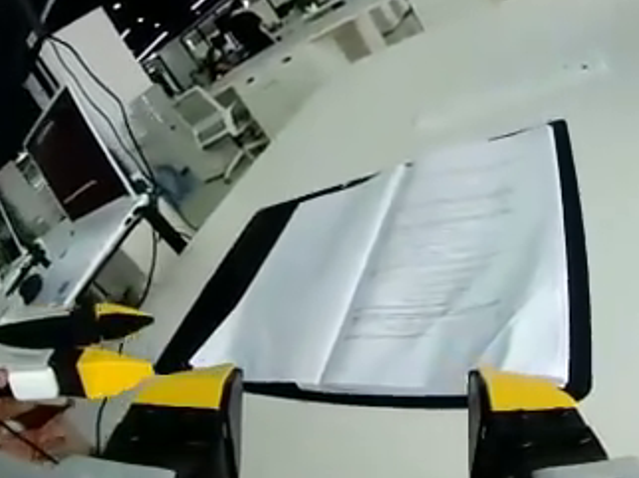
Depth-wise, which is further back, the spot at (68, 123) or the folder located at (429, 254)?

Depth comparison of the spot at (68, 123) and the folder located at (429, 254): the farther is the spot at (68, 123).

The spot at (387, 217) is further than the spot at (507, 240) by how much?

Measured from the camera, the spot at (387, 217) sits behind the spot at (507, 240) by 0.122 meters.

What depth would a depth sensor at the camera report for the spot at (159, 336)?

The spot at (159, 336) has a depth from the camera of 0.562 meters.

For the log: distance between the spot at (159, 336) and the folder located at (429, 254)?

The spot at (159, 336) and the folder located at (429, 254) are 0.406 meters apart.

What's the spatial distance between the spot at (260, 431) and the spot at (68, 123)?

The spot at (68, 123) lies at a distance from the spot at (260, 431) of about 0.610 meters.

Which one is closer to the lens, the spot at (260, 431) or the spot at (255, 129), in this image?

Of the spot at (260, 431) and the spot at (255, 129), the camera is closer to the spot at (260, 431).

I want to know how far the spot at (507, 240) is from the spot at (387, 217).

The vector from the spot at (507, 240) to the spot at (387, 217) has a length of 0.147 meters.

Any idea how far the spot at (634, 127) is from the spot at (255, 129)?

The distance of the spot at (634, 127) from the spot at (255, 129) is about 3.325 meters.

